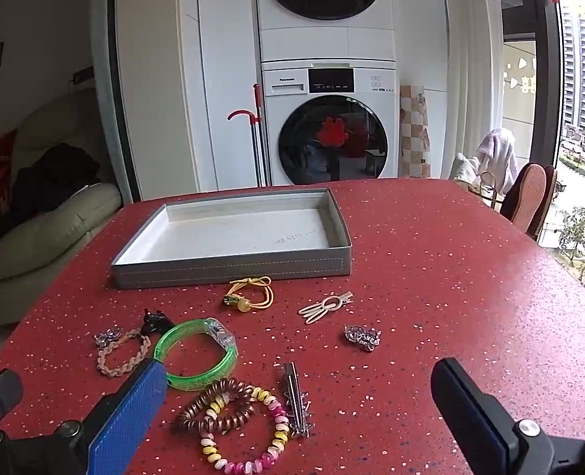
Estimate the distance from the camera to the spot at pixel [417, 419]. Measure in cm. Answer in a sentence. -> The camera is separated from the spot at pixel [417, 419] by 18.1 centimeters.
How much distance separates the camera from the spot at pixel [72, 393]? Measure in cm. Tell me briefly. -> The depth of the spot at pixel [72, 393] is 20.9 centimeters.
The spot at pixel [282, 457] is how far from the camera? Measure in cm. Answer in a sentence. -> Judging by eye, the spot at pixel [282, 457] is 16.6 centimeters from the camera.
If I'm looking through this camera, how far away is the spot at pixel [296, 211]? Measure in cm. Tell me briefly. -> The spot at pixel [296, 211] sits 52.3 centimeters from the camera.
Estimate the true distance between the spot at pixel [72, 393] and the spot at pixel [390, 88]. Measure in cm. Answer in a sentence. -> distance from the spot at pixel [72, 393] to the spot at pixel [390, 88] is roughly 146.8 centimeters
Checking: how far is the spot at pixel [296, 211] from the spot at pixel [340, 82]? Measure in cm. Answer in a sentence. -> Between the spot at pixel [296, 211] and the spot at pixel [340, 82], the distance is 98.2 centimeters.
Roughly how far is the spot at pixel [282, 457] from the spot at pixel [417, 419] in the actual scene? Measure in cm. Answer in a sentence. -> Going straight from the spot at pixel [282, 457] to the spot at pixel [417, 419] covers 9.8 centimeters.
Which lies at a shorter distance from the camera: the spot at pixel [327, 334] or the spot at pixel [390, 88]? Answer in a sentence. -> Of the spot at pixel [327, 334] and the spot at pixel [390, 88], the camera is closer to the spot at pixel [327, 334].
